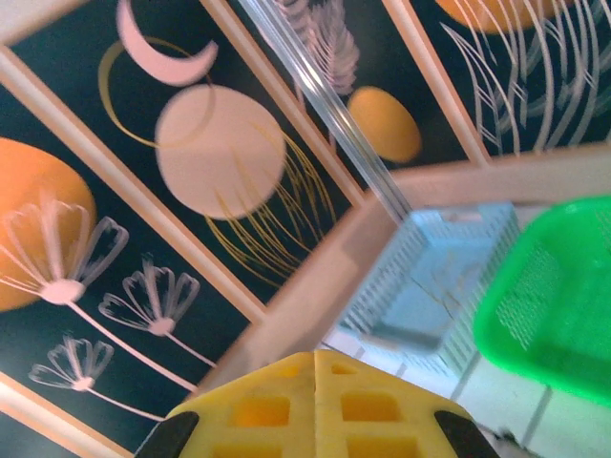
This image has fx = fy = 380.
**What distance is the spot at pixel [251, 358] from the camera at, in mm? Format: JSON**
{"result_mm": 771}

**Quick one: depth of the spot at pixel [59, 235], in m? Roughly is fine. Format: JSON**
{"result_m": 0.60}

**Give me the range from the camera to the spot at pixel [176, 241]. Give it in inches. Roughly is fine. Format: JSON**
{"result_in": 27}

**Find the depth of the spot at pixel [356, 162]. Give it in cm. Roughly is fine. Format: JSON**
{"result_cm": 87}

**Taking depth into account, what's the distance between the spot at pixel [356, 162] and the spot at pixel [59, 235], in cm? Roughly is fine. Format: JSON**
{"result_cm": 61}

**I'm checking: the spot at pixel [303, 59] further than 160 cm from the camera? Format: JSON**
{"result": false}

